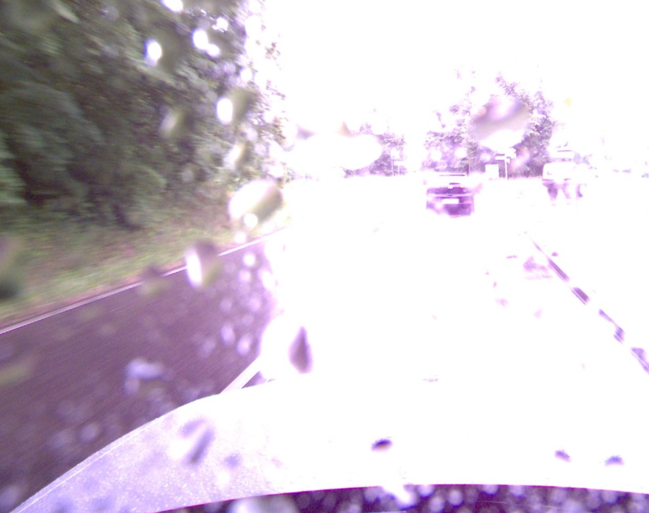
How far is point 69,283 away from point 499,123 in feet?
117

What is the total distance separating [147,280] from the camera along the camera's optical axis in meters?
9.10

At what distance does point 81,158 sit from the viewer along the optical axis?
11.8 meters

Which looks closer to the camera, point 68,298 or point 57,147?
point 68,298

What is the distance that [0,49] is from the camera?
33.2 feet

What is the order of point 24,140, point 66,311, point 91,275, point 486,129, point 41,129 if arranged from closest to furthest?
1. point 66,311
2. point 91,275
3. point 24,140
4. point 41,129
5. point 486,129

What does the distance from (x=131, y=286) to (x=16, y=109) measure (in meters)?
3.76

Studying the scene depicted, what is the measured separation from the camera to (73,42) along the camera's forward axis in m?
9.51

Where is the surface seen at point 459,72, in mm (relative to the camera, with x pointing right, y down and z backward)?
(13477, -17985, -47841)

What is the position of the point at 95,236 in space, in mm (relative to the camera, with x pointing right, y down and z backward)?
(-4548, -568, -12247)

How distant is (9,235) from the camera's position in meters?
10.4

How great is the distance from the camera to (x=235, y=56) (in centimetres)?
1026

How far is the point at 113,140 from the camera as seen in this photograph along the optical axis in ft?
41.7

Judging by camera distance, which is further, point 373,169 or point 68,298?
point 373,169

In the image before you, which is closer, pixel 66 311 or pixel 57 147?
pixel 66 311

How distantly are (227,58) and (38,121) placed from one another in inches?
128

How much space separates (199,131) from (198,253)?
97.4 inches

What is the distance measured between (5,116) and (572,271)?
10098 mm

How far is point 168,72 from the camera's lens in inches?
383

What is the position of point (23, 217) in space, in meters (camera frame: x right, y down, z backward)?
(-5.24, -0.84, -10.87)

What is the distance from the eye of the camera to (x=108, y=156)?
12.6 meters

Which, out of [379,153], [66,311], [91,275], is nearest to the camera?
[66,311]

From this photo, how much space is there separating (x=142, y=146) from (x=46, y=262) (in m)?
5.00
